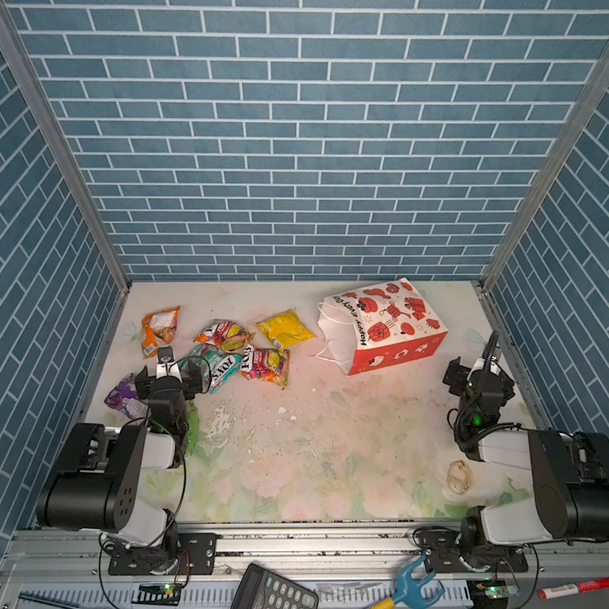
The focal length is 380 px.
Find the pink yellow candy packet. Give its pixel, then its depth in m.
(271, 364), 0.970 m
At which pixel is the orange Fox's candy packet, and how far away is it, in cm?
(227, 335), 105.8 cm
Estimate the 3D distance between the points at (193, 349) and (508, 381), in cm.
78.0
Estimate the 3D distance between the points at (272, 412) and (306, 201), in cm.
57.6
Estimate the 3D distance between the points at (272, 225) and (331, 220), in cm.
17.3
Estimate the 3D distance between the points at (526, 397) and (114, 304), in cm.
126.0
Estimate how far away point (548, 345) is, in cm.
99.2
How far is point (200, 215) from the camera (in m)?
1.092
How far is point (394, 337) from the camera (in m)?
0.951
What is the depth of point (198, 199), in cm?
105.5
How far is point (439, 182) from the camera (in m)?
1.014
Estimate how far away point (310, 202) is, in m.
1.059
